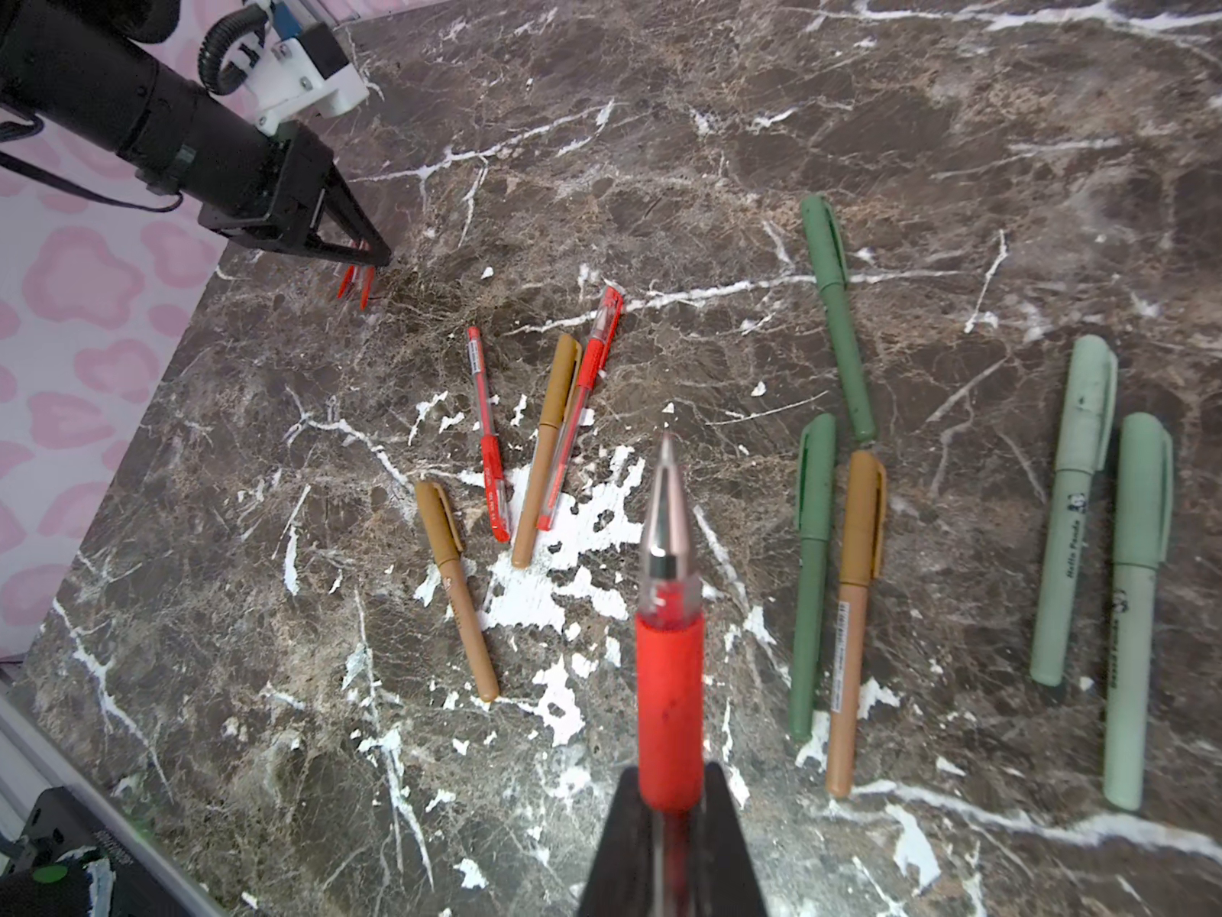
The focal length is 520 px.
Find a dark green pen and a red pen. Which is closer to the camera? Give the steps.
Dark green pen: at (824, 234), depth ≈ 28.0 cm
Red pen: at (610, 310), depth ≈ 32.6 cm
Depths: 28.0 < 32.6
Closer: dark green pen
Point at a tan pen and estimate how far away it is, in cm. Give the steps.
Position in the image: (432, 501)
Endpoints: (426, 482), (496, 697)
Size in pixels = √((496 − 426)² + (697 − 482)²) = 226 px
Actual size ≈ 13.3 cm
Depth = focal length × actual size / size in pixels = 520 × 13.3 / 226 = 30.6 cm
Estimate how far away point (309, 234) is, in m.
0.357
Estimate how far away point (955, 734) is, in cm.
20.9
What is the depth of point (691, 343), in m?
0.305
